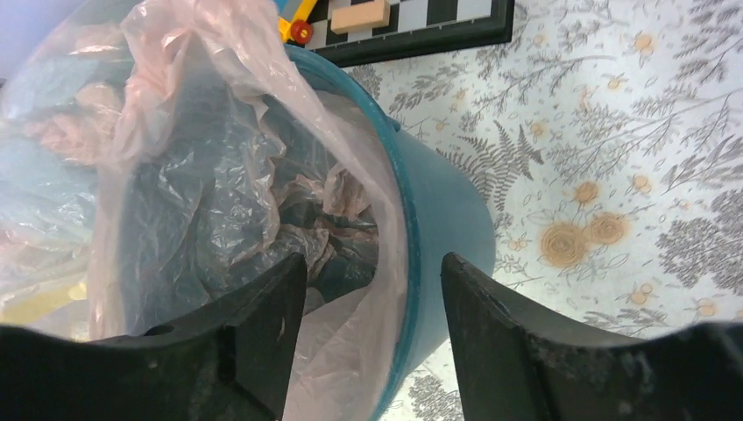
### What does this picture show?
It shows two black gripper fingers at the rim of a blue bin lined with a translucent plastic bag, on a pale surface with a leafy pattern.

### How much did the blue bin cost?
The photo can't show what the bin cost.

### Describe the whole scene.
A blue bin with a crumpled, see-through plastic liner fills much of the left and middle of the view, and two dark gripper fingers reach in from the bottom. The surface to the right is pale, with a printed pattern of branches and brownish round shapes. At the top, part of a dark object with a tan block on it is visible, next to something yellow and red.

### What lateral offset separates the point at pixel x=421, y=27 from the gripper's fingertips? No need to be exact.
Right 5cm

